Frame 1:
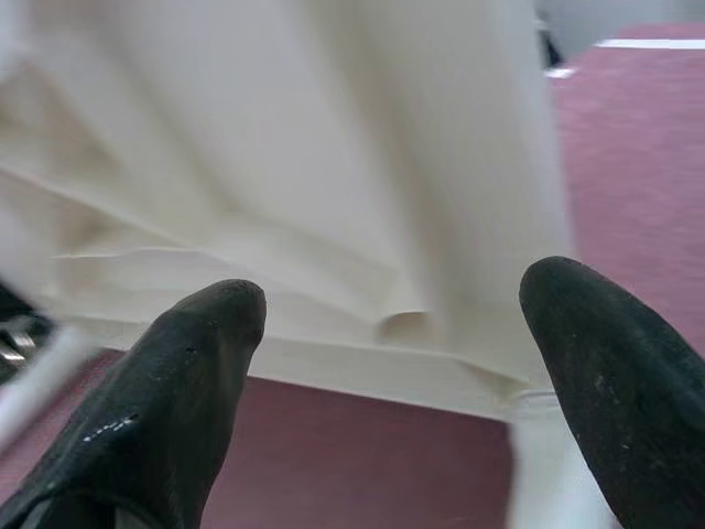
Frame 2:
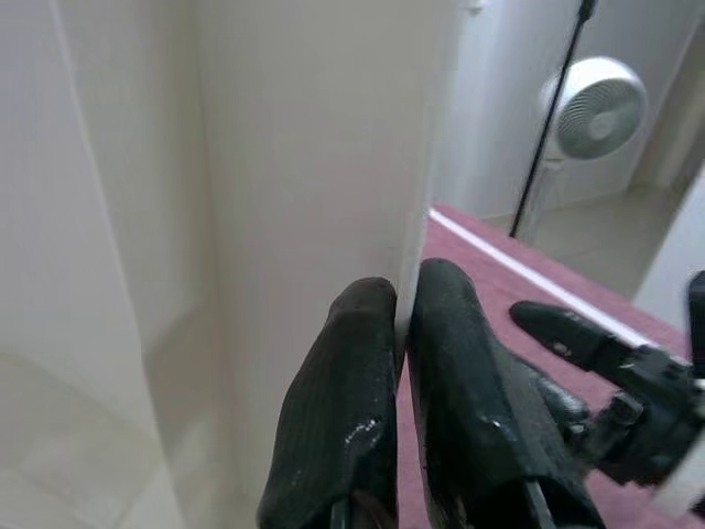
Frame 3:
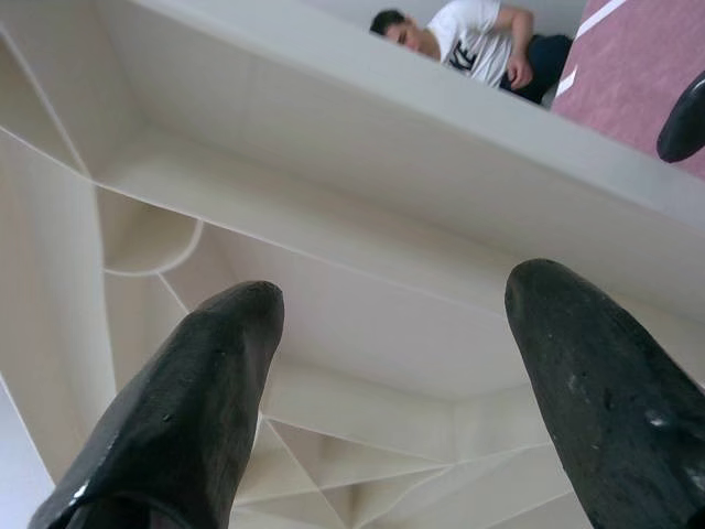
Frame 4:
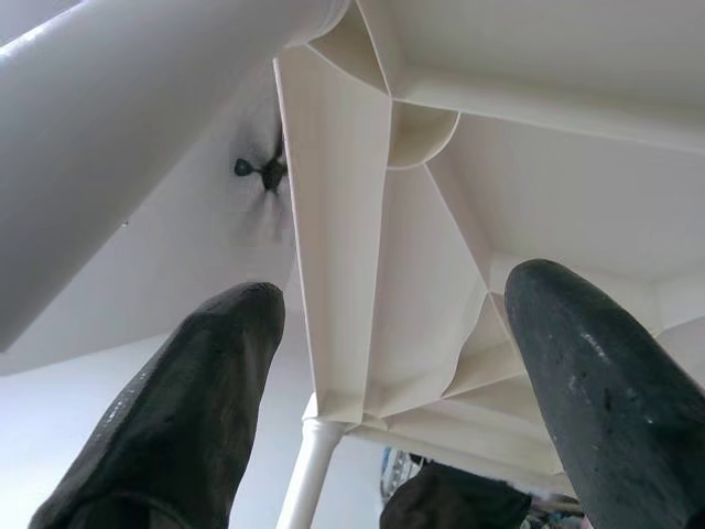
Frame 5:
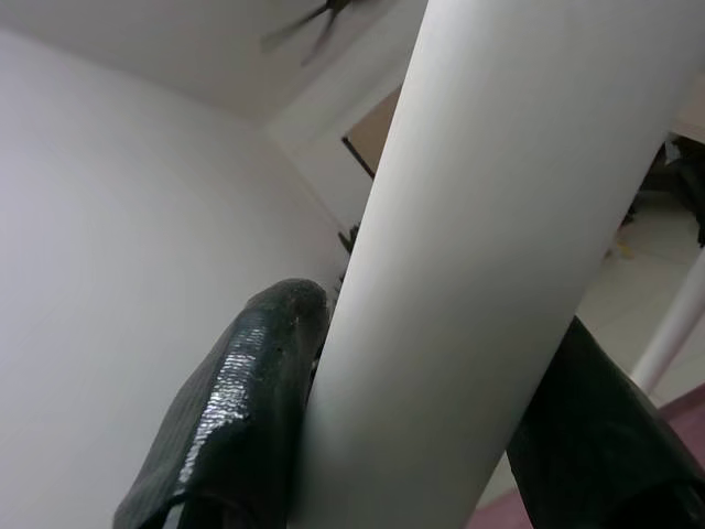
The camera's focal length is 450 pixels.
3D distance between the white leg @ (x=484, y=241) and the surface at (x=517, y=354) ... 0.017 m
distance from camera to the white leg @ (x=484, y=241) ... 0.057 m
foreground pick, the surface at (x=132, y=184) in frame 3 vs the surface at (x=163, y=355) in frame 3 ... the surface at (x=163, y=355) in frame 3
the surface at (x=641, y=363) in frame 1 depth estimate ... 0.064 m
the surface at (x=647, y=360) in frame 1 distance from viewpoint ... 0.063 m
